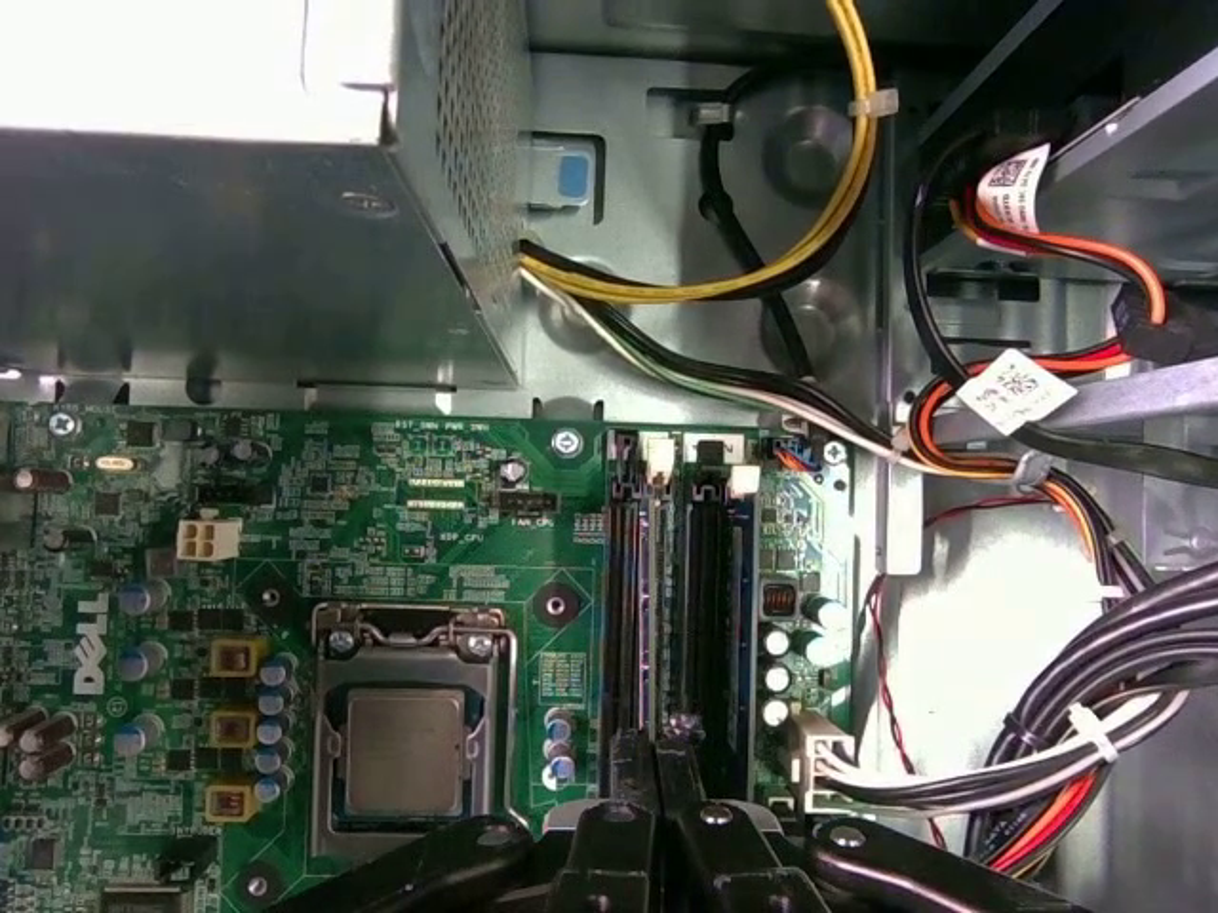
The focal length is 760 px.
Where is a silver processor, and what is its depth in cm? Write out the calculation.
Position in the image: (404, 746)
Edge pixels: (406, 687), (406, 818)
Size in the image = 818 - 687 = 131 px
Actual size ≈ 3.4 cm
Depth = focal length · actual size / size in the image = 760 · 3.4 / 131 = 19.7 cm
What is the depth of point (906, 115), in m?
0.22
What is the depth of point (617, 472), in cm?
19.3
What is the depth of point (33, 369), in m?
0.20
